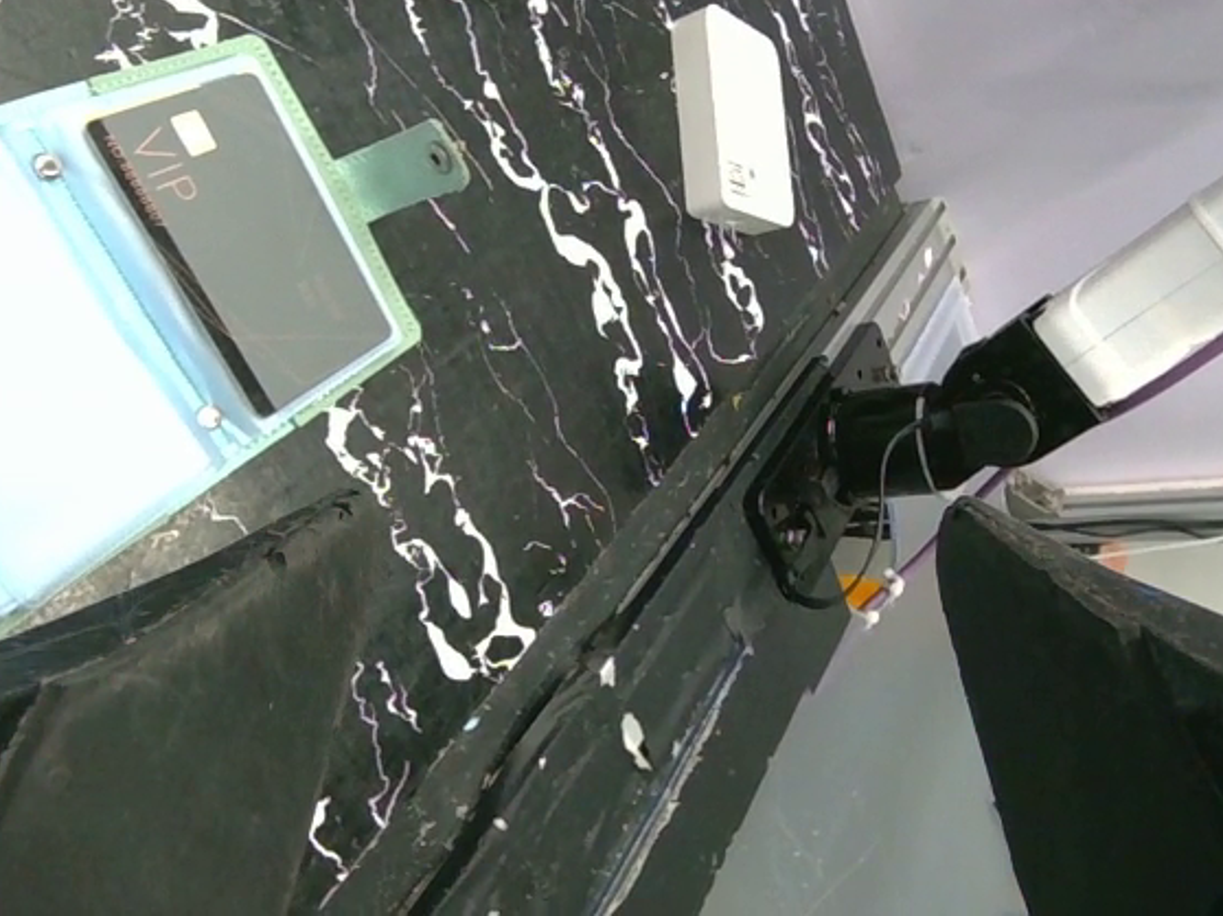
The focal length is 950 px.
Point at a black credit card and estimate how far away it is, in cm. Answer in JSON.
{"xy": [198, 150], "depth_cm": 25.3}
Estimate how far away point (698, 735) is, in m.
0.414
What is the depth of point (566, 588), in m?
0.363
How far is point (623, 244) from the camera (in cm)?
41.7
